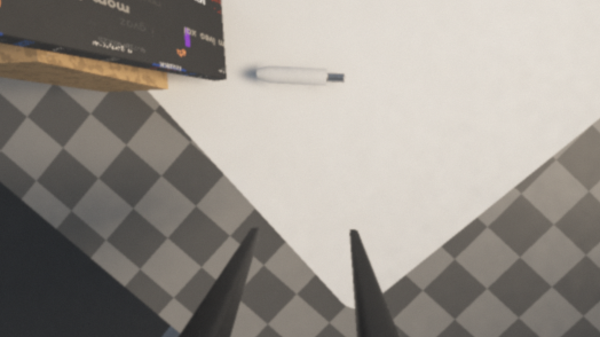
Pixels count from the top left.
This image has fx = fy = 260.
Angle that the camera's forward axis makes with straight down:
12°
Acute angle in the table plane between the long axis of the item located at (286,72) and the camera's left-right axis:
2°
